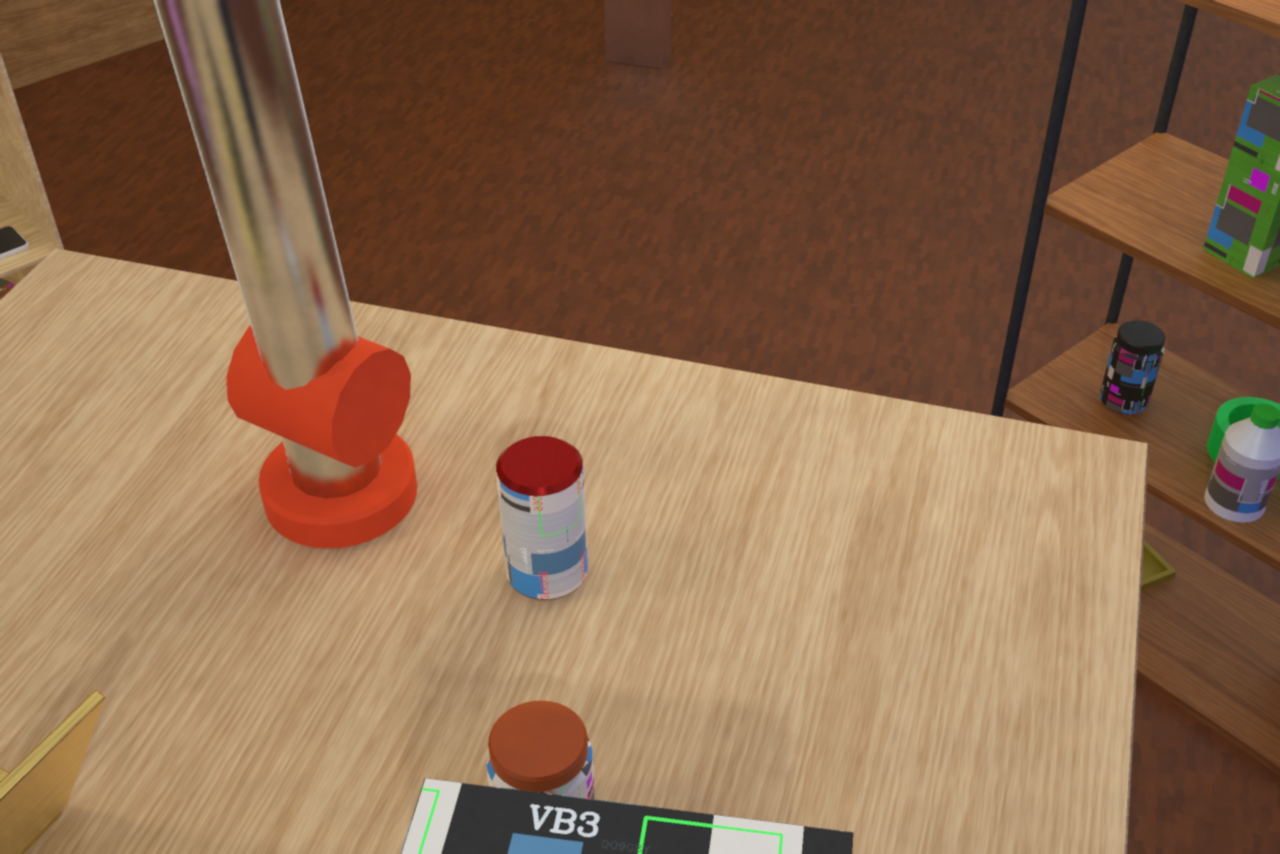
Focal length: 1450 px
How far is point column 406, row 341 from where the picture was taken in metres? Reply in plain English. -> The range from the camera to point column 406, row 341 is 1.41 m.
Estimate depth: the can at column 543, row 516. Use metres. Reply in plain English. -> The estimated depth of the can at column 543, row 516 from the camera is 1.09 m.
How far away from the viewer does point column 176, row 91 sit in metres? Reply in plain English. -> The image puts point column 176, row 91 at a depth of 3.21 m.
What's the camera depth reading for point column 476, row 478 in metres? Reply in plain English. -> Relative to the camera, point column 476, row 478 sits at a depth of 1.26 m.
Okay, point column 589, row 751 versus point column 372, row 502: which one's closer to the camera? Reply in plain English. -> Weighing point column 589, row 751 against point column 372, row 502 for camera distance, the nearer is point column 589, row 751.
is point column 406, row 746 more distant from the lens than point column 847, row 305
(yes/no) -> no
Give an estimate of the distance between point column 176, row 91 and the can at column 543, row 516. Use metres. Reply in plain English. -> A string stretched from point column 176, row 91 to the can at column 543, row 516 would measure 2.47 m.
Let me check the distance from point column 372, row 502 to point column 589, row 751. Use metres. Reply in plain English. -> In the real scene, point column 372, row 502 and point column 589, row 751 are separated by 0.34 m, point to point.
